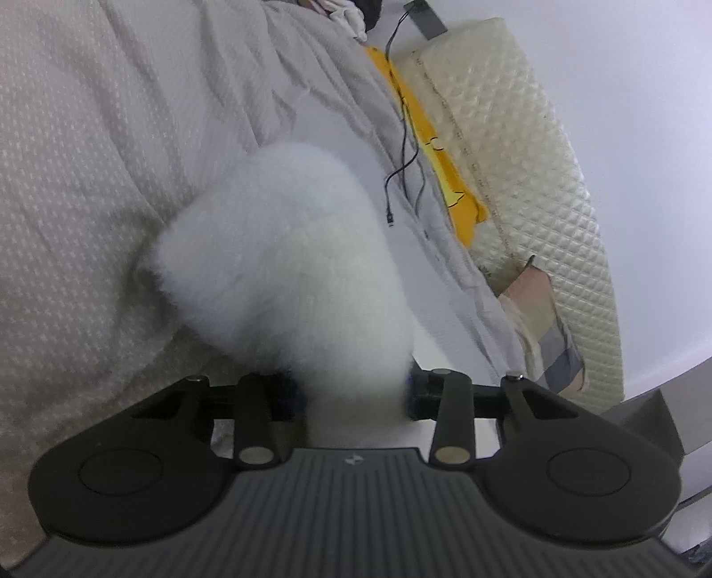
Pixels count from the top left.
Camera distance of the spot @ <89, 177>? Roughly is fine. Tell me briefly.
Approximately 14 centimetres.
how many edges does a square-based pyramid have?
8 edges
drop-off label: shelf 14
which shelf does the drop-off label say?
shelf 14
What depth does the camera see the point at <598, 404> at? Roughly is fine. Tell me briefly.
About 127 centimetres from the camera.
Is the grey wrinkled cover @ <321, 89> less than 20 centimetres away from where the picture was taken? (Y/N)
N
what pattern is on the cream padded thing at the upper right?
quilted diamond pattern
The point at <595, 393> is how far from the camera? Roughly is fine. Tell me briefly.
Around 125 centimetres.
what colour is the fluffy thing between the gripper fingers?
The fluffy thing is white.
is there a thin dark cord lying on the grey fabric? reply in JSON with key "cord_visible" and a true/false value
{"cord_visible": true}
